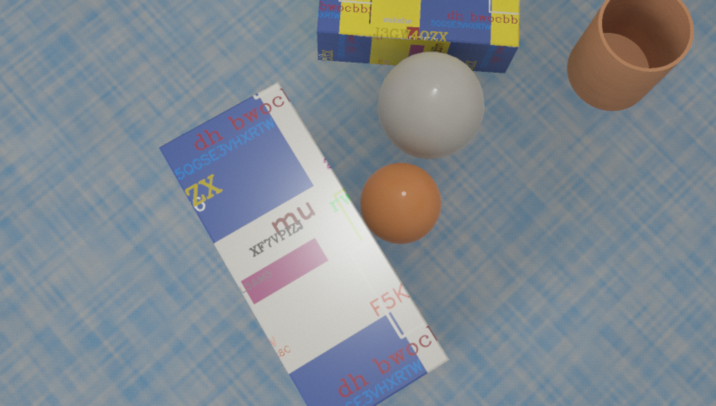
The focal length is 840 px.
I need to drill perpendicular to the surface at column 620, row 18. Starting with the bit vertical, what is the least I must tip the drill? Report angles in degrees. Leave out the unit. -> 90
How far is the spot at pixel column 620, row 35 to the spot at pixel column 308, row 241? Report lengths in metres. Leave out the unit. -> 0.250
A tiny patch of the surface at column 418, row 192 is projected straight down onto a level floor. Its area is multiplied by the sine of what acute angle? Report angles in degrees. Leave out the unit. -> 68
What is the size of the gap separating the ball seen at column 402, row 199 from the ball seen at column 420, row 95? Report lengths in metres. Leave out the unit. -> 0.005
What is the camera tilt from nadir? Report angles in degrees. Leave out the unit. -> 13
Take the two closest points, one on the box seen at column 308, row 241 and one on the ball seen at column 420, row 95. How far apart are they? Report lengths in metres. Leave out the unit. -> 0.046
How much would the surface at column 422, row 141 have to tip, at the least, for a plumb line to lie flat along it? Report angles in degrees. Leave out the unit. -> 27
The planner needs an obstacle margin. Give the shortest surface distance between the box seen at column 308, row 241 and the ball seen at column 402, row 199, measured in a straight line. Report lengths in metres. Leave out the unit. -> 0.012
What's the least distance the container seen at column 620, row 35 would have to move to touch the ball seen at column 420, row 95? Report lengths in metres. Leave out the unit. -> 0.060
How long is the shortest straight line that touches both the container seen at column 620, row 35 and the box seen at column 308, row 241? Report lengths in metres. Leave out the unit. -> 0.159
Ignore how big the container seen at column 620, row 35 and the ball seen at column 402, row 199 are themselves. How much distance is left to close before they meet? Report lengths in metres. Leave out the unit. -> 0.104
